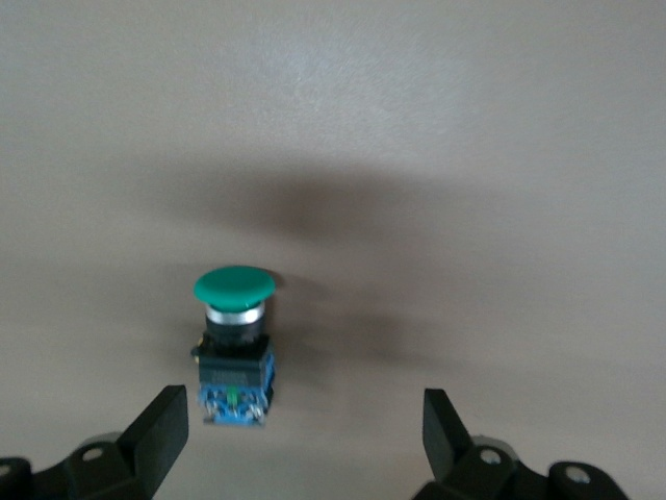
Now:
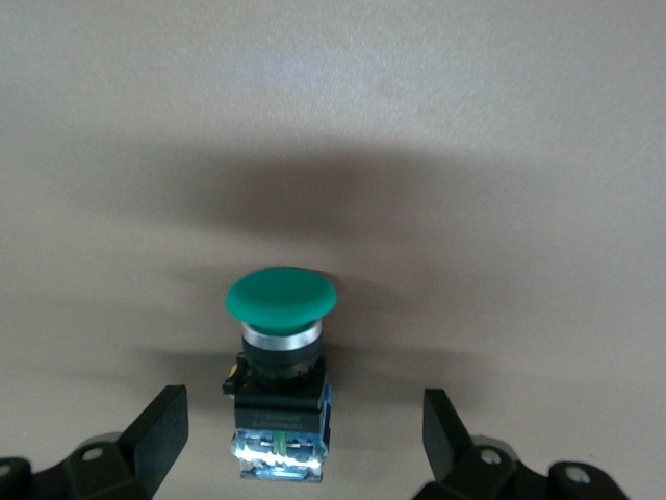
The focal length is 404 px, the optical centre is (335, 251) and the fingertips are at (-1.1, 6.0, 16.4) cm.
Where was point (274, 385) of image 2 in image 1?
[228, 351]
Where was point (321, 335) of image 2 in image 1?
[263, 314]
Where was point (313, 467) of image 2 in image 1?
[257, 415]
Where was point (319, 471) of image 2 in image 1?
[262, 419]
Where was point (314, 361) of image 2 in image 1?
[258, 333]
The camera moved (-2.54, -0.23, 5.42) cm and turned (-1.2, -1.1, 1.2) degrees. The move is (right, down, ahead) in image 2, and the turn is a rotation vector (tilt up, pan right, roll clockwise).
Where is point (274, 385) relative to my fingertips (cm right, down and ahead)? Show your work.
Match in image 1: (228, 351)
Lens distortion: small
With the camera's turn undone = (228, 351) rotated by (1.2, 1.1, -1.2) degrees = (239, 344)
Parallax in y = 344 − 385 = -41 px
Pixels from centre = 344 − 251 = 93 px
Depth = (focal length × move down − pixels from centre × move ahead) / parallax = (404 × (-0.23) − 93 × 5.42) / (-41) = (-92.92 − 504.06) / (-41) = -596.98 / (-41) = 14.6 cm
Right of the camera = (x − centre x) × depth / focal length = (274 − 335) × 14.6 / 404 = -2.2 cm
Down from the camera = (y − centre y) × depth / focal length = (385 − 251) × 14.6 / 404 = 4.8 cm
From the fingertips = (right, down, depth) − fingertips = (-2.2, 4.8, 14.6) − (-1.1, 6.0, 16.4) = (-1.1, -1.2, -1.8) cm
Is that point where the fingertips would close? maybe
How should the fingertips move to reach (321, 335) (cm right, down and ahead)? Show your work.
Match in image 1: (263, 314)
Lens distortion: small
With the camera's turn undone = (263, 314) rotated by (1.2, 1.1, -1.2) degrees = (272, 307)
Parallax in x = 272 − 321 = -49 px
Pixels from centre = 272 − 335 = -63 px
Depth = (focal length × move right − pixels from centre × move ahead) / parallax = (404 × (-2.54) − (-63) × 5.42) / (-49) = (-1026.16 − (-341.46)) / (-49) = -684.7 / (-49) = 14.0 cm
Right of the camera = (x − centre x) × depth / focal length = (321 − 335) × 14.0 / 404 = -0.5 cm
Down from the camera = (y − centre y) × depth / focal length = (335 − 251) × 14.0 / 404 = 2.9 cm
From the fingertips = (right, down, depth) − fingertips = (-0.5, 2.9, 14.0) − (-1.1, 6.0, 16.4) = (0.6, -3.1, -2.4) cm
Is that point where the fingertips would close? no
